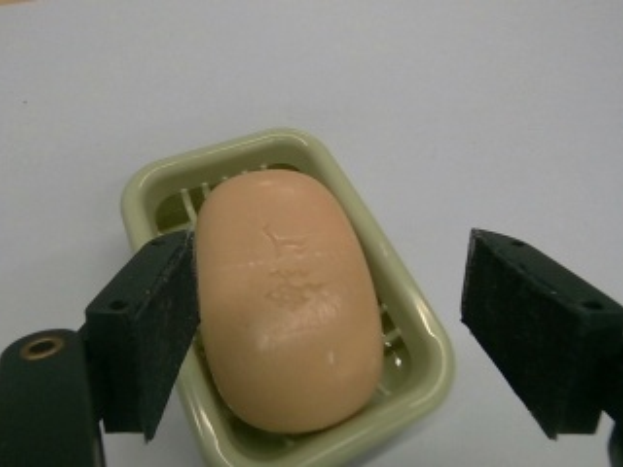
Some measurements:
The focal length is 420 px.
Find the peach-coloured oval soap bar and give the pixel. (291, 292)
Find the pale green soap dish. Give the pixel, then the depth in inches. (423, 337), 6 in
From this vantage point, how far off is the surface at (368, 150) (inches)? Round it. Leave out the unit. 9
